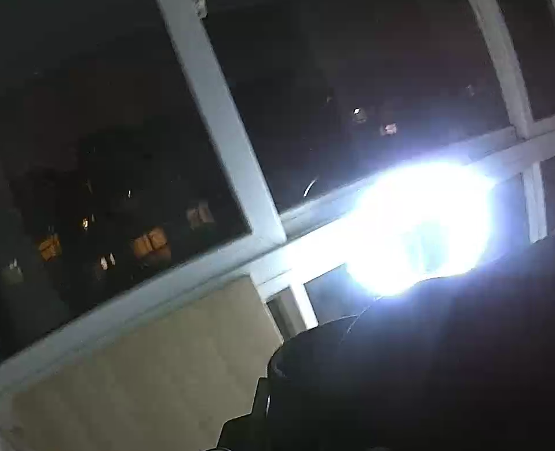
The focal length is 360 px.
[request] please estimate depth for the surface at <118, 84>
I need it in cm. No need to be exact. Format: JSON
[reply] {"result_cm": 57}
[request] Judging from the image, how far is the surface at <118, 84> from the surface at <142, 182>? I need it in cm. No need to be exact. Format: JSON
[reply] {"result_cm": 19}
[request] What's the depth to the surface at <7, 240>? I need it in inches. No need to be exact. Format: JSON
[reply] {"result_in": 22}
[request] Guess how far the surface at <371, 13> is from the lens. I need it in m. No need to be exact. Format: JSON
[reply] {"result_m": 0.69}
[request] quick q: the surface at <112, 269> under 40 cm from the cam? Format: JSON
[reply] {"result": false}
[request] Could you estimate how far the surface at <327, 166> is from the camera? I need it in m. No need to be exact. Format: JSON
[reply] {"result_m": 0.72}
